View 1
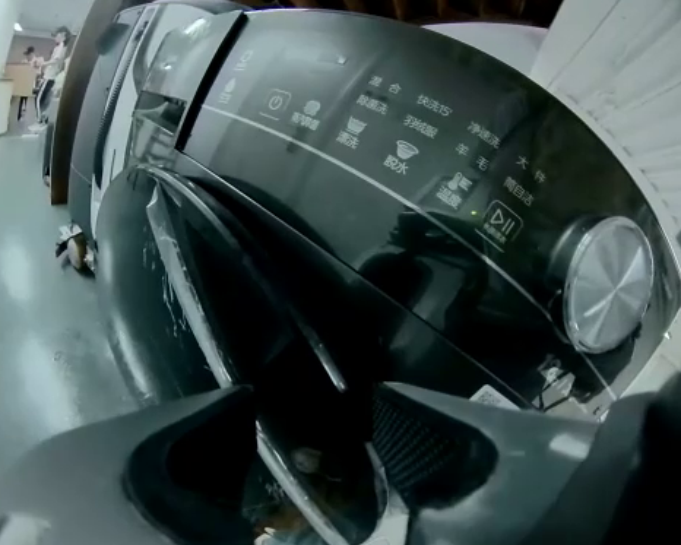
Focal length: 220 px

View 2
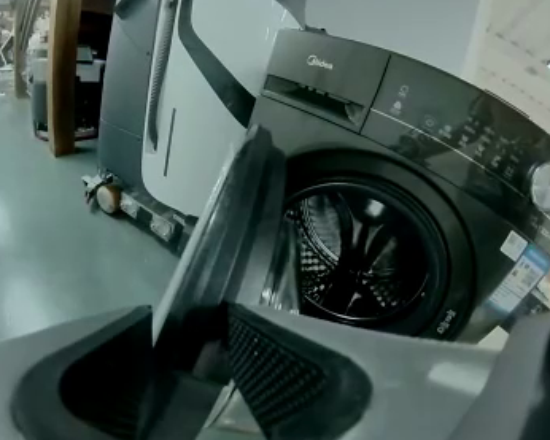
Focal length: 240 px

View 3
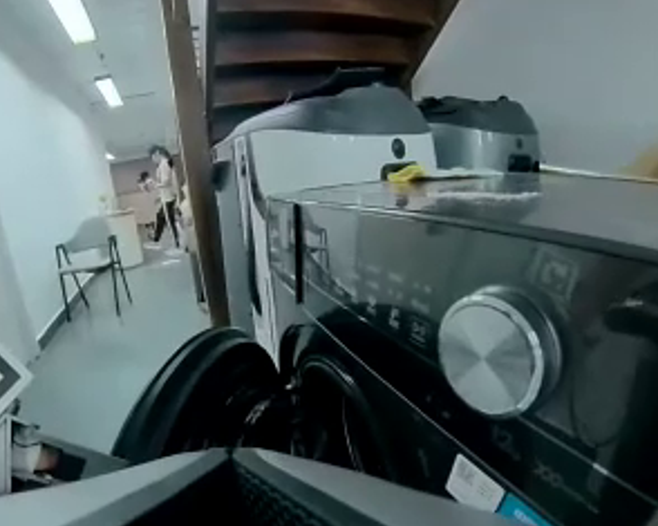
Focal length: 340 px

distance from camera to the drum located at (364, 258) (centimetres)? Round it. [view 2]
88
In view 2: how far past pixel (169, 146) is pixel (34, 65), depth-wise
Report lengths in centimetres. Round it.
15
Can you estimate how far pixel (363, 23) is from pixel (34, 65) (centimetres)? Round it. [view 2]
214
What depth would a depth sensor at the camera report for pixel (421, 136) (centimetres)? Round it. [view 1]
9
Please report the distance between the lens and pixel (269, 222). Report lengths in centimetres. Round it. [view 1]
12
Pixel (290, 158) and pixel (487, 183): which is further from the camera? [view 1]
pixel (290, 158)
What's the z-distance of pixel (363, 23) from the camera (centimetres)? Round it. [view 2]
122
